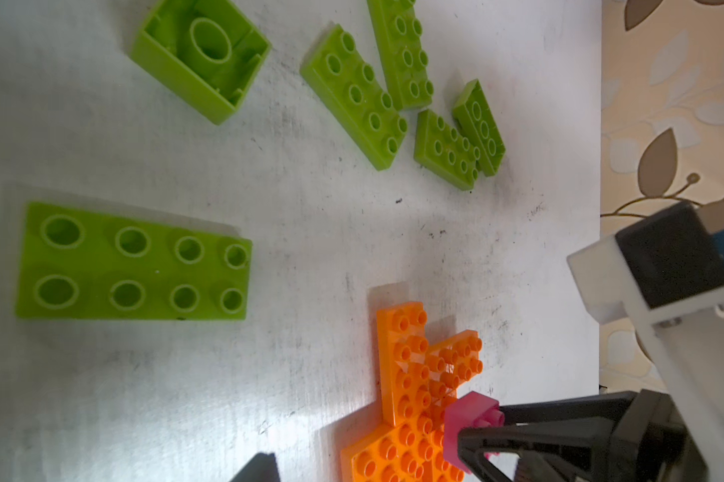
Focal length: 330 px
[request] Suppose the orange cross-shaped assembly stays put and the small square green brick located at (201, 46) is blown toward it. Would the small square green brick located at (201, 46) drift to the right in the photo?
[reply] Yes
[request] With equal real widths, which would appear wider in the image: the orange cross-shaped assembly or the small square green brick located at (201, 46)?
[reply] The small square green brick
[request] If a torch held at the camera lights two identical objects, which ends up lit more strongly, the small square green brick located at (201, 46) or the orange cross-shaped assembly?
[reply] The small square green brick
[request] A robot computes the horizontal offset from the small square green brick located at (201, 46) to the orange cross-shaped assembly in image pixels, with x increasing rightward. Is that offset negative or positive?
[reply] Positive
